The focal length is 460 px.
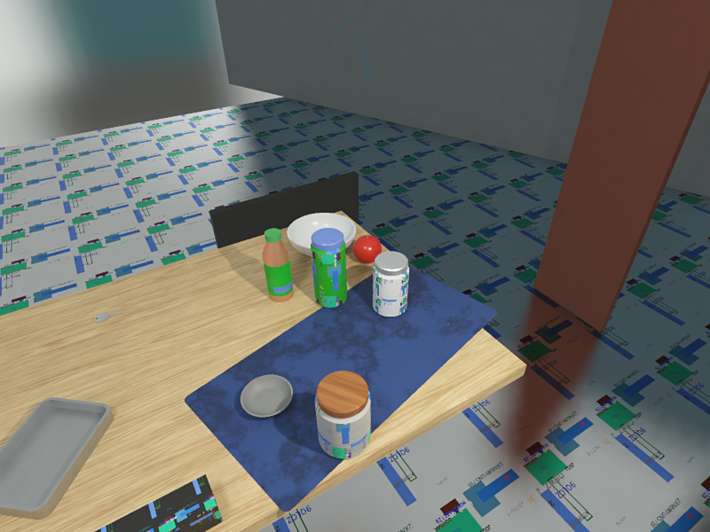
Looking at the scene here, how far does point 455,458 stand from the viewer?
5.331 feet

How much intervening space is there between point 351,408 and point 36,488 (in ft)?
1.437

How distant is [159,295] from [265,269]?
0.244 meters

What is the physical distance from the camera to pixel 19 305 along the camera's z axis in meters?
2.331

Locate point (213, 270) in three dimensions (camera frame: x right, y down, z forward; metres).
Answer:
(-0.311, 0.011, 1.011)

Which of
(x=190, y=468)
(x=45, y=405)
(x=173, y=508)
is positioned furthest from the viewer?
(x=45, y=405)

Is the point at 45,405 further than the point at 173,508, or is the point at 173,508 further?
the point at 45,405

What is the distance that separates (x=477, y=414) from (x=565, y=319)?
74.7 centimetres

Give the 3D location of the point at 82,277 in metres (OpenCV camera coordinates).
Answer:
(-1.487, 0.061, 2.516)

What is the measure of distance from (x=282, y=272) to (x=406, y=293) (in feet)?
0.783

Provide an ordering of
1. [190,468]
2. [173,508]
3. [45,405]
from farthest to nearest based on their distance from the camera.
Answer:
[45,405], [190,468], [173,508]

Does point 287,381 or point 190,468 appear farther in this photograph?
point 287,381

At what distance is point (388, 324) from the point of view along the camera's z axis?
86.7cm

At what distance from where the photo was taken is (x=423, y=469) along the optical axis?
1595 mm

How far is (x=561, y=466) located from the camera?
1595 mm

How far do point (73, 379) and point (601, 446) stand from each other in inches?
66.33

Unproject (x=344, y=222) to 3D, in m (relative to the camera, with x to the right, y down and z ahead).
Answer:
(-0.024, -0.105, 1.099)

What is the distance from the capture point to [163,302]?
3.040 feet

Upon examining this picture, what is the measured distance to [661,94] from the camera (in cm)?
158.2

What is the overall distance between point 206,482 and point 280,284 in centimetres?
39.7

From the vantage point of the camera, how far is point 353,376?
2.069 feet

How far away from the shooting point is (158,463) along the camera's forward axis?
0.647 metres

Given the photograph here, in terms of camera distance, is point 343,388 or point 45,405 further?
point 45,405
